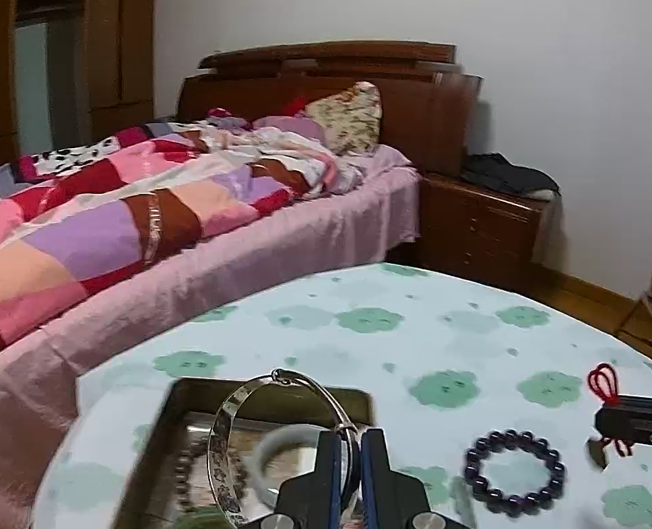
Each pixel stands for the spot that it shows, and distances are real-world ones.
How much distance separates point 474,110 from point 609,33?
0.784m

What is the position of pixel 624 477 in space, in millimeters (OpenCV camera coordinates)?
(238, 158, 233)

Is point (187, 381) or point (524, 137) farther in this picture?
point (524, 137)

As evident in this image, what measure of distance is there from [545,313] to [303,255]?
2.677 ft

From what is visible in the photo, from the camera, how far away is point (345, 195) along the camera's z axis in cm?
142.6

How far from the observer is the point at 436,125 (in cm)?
170.1

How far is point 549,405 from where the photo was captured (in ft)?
1.038

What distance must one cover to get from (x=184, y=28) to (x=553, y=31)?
2587 mm

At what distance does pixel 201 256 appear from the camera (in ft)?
3.154

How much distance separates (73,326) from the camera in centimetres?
68.7

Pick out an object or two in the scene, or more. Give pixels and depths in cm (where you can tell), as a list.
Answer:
- thin engraved silver bangle [225,464]
- open metal tin [152,464]: 23.1 cm

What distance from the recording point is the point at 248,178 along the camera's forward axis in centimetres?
124.7

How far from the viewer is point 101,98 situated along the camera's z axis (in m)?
2.760

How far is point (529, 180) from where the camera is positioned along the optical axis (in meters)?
1.579

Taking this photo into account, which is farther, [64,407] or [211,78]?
[211,78]

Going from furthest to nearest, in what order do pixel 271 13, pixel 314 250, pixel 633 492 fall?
1. pixel 271 13
2. pixel 314 250
3. pixel 633 492

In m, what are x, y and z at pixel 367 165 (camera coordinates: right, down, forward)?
(0.162, -0.401, 1.639)

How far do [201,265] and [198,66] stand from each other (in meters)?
2.239
